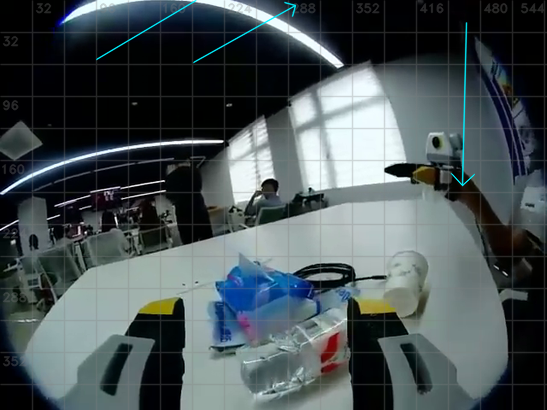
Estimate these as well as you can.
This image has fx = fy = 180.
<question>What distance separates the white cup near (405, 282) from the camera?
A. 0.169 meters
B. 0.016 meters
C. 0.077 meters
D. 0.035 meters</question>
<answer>A</answer>
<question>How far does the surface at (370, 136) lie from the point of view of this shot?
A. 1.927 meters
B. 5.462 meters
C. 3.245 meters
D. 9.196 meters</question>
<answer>A</answer>
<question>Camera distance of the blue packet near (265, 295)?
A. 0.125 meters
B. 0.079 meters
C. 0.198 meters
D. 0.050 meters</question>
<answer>C</answer>
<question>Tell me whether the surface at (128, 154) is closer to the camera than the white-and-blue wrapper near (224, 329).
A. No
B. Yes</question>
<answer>A</answer>
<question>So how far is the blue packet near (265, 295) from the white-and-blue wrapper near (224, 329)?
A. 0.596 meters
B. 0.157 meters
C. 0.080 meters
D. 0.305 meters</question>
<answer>C</answer>
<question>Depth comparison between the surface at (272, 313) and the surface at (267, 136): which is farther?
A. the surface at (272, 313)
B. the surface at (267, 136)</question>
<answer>B</answer>
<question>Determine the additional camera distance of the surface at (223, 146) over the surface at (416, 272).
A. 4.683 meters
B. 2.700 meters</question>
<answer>A</answer>
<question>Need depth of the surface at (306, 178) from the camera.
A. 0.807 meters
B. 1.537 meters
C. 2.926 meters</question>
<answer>C</answer>
